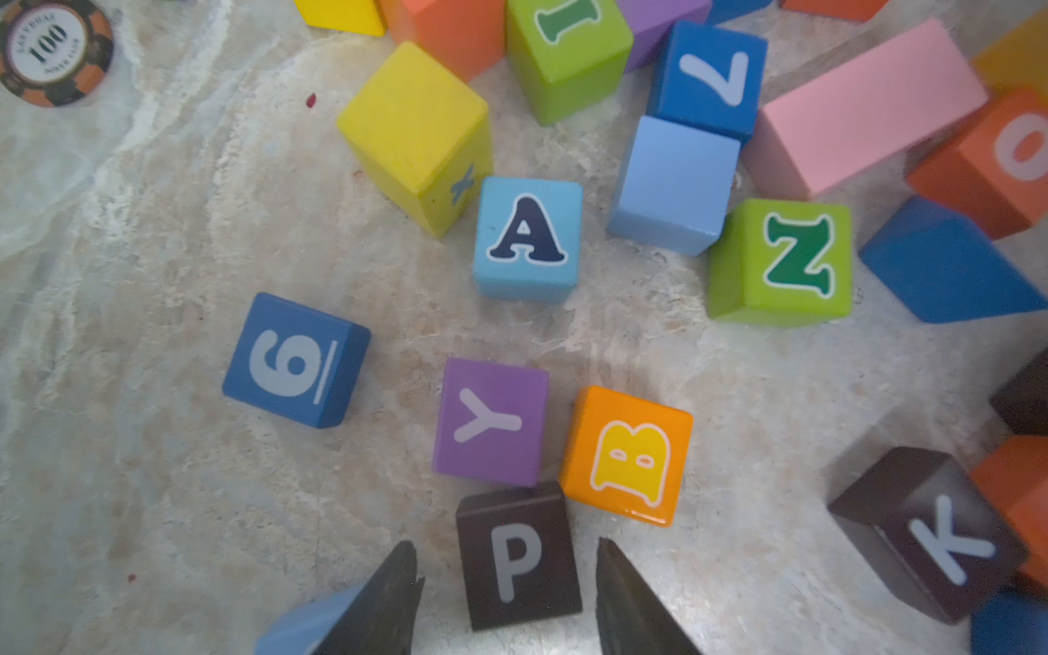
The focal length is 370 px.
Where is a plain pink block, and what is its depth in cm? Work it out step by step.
Position in the image: (868, 110)
Edges: (834, 69), (882, 160)
Size in the image = sqrt((882 - 834)^2 + (160 - 69)^2) = 103 px
True size: about 2.7 cm
Distance from the camera = focal length * true size / size in the image = 370 * 2.7 / 103 = 9.7 cm
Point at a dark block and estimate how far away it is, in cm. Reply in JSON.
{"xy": [933, 537], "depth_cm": 9.2}
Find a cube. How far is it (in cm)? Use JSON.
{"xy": [780, 257], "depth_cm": 9.3}
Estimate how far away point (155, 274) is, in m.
0.12
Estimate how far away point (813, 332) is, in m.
0.11
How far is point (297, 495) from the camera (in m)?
0.11
